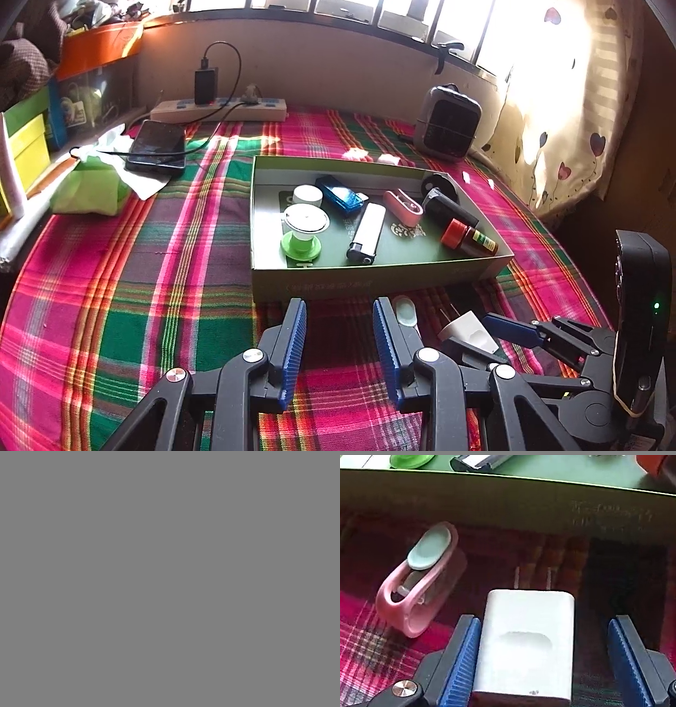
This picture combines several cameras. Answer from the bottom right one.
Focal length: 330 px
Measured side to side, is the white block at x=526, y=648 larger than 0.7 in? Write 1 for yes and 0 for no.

1

